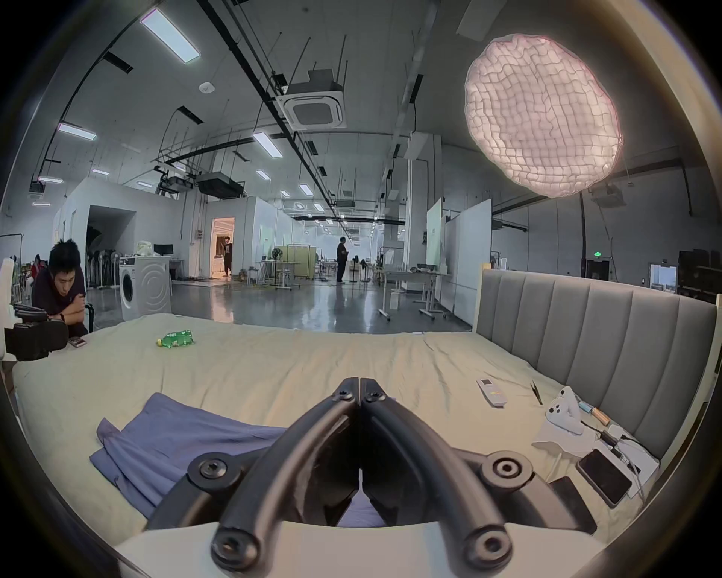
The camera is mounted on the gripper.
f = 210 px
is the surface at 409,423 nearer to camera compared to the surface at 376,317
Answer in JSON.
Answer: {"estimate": true}
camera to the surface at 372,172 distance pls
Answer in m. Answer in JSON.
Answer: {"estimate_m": 7.14}
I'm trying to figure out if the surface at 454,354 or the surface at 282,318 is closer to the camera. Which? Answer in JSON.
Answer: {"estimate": "surface at 454,354"}
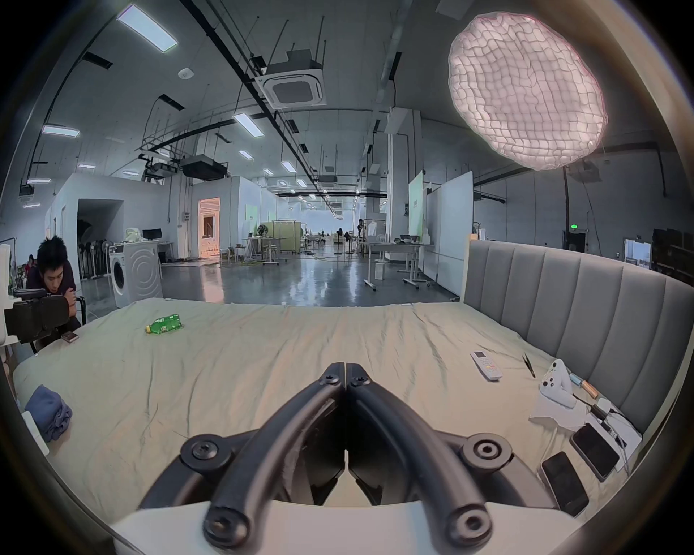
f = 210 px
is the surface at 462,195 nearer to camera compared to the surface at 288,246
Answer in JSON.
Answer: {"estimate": true}
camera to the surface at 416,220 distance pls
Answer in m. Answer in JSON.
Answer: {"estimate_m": 3.86}
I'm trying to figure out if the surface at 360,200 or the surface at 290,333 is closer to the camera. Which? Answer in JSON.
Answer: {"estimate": "surface at 290,333"}
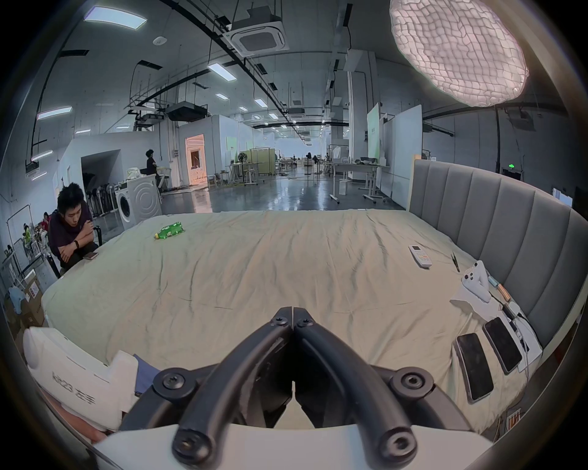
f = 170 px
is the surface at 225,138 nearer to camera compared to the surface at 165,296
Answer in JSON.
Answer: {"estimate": false}
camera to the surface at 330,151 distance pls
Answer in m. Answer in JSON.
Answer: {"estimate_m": 6.29}
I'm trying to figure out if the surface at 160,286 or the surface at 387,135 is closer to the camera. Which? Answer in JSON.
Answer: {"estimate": "surface at 160,286"}
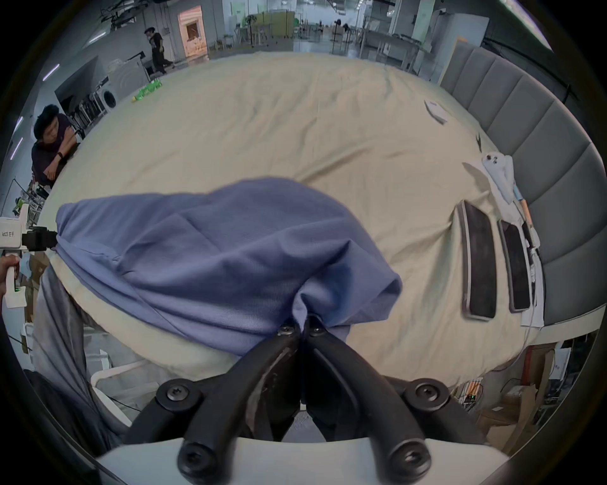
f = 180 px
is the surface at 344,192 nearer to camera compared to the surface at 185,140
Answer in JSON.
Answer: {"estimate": true}
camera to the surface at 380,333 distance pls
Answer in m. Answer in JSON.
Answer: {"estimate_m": 0.13}
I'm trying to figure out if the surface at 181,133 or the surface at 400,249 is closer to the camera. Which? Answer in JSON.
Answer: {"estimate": "surface at 400,249"}
